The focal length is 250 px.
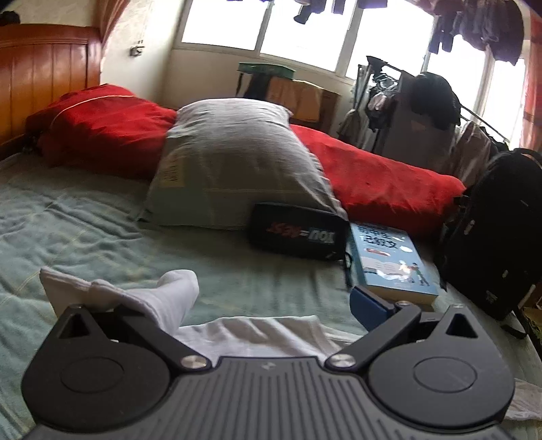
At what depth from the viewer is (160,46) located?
1.61 meters

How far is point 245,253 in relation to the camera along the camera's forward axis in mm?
475

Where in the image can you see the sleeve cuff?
[162,294]

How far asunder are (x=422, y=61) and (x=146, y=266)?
2757 millimetres

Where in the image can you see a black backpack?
(498, 230)

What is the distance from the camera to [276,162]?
1.767 feet

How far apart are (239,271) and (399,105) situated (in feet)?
4.98

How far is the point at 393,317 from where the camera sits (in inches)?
3.09

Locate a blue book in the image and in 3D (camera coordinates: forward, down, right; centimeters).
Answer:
[389, 260], at (52.0, 7.2, 27.1)

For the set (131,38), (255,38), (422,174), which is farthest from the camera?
(255,38)

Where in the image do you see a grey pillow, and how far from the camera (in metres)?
[237,162], 0.522 metres

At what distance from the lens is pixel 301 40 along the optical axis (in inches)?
71.01

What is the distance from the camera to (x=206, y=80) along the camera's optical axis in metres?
1.95

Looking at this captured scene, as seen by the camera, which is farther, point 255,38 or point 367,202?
point 255,38

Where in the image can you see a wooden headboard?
(44, 78)

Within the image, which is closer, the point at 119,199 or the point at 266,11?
the point at 119,199

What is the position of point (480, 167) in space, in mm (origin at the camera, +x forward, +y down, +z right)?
(1315, -449, 1547)

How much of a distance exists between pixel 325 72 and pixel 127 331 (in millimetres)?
2384

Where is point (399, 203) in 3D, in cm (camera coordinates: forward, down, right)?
(67.8, -7.4, 38.7)

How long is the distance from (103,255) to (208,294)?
198 mm

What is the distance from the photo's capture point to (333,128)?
180.3cm

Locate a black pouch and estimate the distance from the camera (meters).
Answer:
(298, 233), 0.495 meters

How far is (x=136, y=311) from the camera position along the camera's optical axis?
0.08 metres
